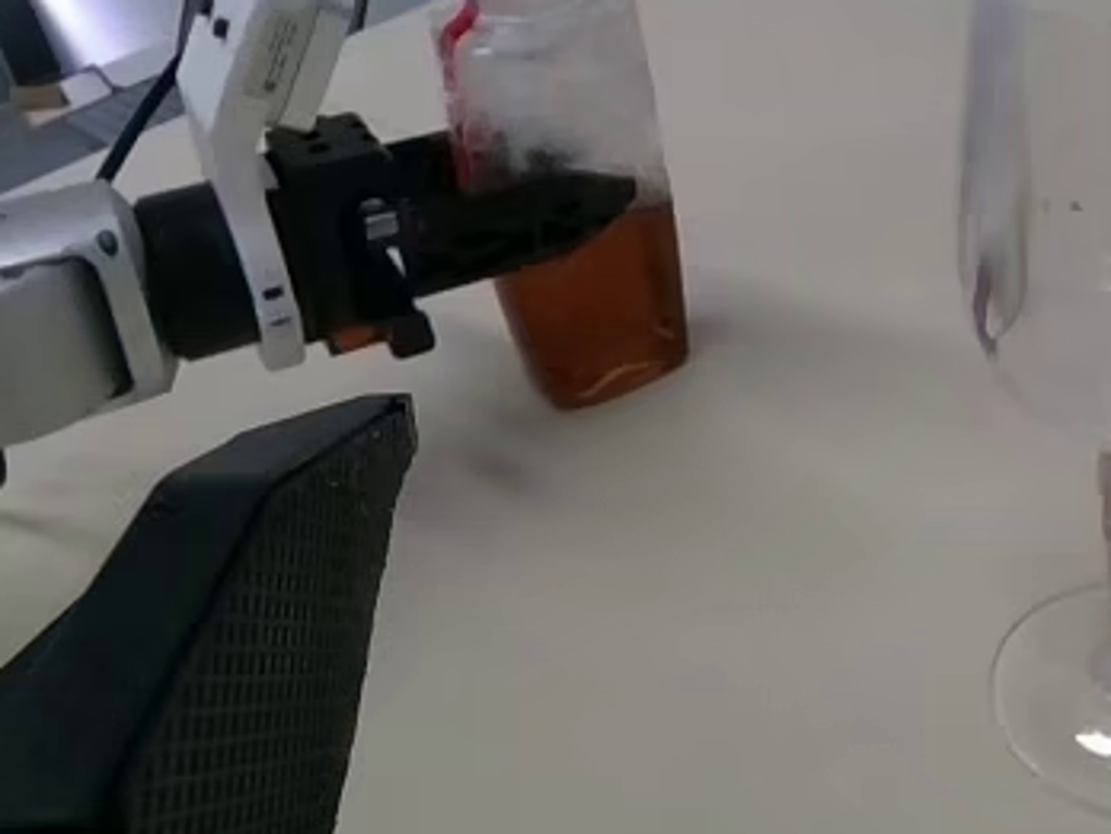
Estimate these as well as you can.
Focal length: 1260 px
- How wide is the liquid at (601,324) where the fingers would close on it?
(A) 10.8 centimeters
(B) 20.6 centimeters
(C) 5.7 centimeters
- C
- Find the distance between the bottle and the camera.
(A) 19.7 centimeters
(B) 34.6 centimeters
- B
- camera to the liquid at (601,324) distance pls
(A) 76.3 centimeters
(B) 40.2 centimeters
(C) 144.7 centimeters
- B
